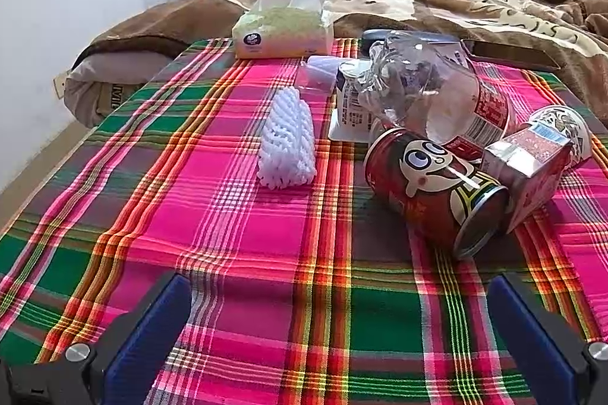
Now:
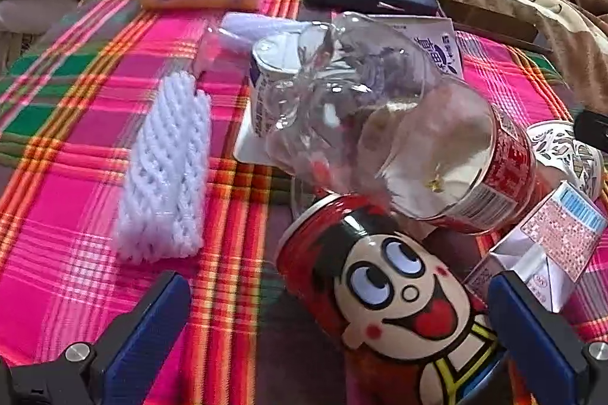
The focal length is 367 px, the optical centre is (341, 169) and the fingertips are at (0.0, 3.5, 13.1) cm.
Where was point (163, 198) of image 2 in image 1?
[293, 144]
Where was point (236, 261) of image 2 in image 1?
[336, 187]
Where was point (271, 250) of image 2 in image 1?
[358, 181]
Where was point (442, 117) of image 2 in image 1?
[453, 92]
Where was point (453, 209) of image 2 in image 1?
[462, 131]
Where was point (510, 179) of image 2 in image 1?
[494, 113]
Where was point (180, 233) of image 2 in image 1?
[302, 166]
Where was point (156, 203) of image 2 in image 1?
[289, 146]
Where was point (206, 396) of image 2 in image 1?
[319, 252]
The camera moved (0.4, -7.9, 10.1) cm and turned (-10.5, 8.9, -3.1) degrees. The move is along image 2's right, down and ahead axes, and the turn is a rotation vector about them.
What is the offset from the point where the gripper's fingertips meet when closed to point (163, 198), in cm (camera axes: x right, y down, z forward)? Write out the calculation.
In image 1: (293, 144)
Lens distortion: large, but it has little effect on this depth
Corrected for the turn = (293, 144) rotated by (10.5, -8.9, 3.1) degrees = (234, 68)
Shift in y = 68 - 198 = -130 px
Pixels from centre = 68 - 169 = -101 px
Depth = (focal length * move down - pixels from centre * move ahead) / shift = (367 * (-7.9) - (-101) * 10.1) / (-130) = (-2899.3 - (-1020.1)) / (-130) = -1879.2 / (-130) = 14.5 cm
Right of the camera ≈ -7.7 cm
Down from the camera ≈ 1.3 cm
From the fingertips = (right, down, depth) - fingertips = (-7.7, 1.3, 14.5) - (0.0, 3.5, 13.1) = (-7.7, -2.2, 1.4) cm
Between the fingers? no
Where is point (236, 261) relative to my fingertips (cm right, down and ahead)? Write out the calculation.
In image 1: (336, 187)
Lens distortion: small
Corrected for the turn = (336, 187) rotated by (10.5, -8.9, 3.1) degrees = (279, 117)
Shift in y = 117 - 261 = -144 px
Pixels from centre = 117 - 169 = -52 px
Depth = (focal length * move down - pixels from centre * move ahead) / shift = (367 * (-7.9) - (-52) * 10.1) / (-144) = (-2899.3 - (-525.2)) / (-144) = -2374.1 / (-144) = 16.5 cm
Right of the camera ≈ -5.0 cm
Down from the camera ≈ 4.4 cm
From the fingertips = (right, down, depth) - fingertips = (-5.0, 4.4, 16.5) - (0.0, 3.5, 13.1) = (-5.0, 0.9, 3.4) cm
Between the fingers? no
